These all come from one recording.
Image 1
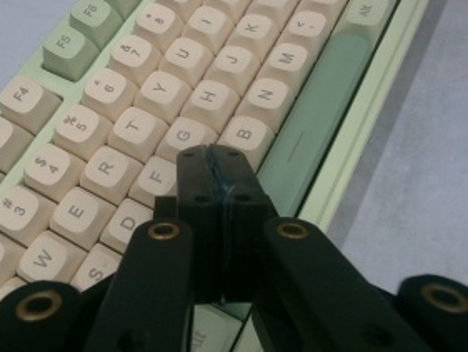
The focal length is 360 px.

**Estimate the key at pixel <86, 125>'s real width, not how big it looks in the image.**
1.7 centimetres

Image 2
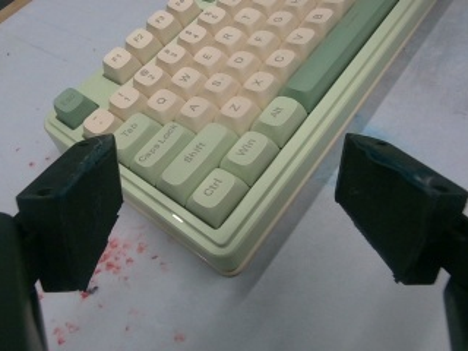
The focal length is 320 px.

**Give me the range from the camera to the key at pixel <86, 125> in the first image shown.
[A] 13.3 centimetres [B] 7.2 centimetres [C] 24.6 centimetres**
A

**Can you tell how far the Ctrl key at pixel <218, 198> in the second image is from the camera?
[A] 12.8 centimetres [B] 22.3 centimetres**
A

